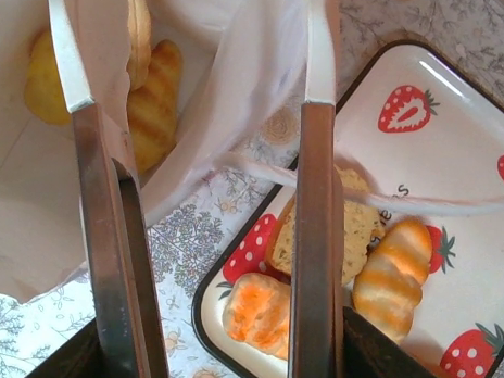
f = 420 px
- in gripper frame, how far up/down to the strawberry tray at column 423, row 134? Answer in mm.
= 68 down
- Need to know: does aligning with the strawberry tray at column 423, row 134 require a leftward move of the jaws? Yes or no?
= No.
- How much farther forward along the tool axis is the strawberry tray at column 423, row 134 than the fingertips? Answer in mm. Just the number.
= 323
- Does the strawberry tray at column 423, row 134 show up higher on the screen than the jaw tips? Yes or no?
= Yes.
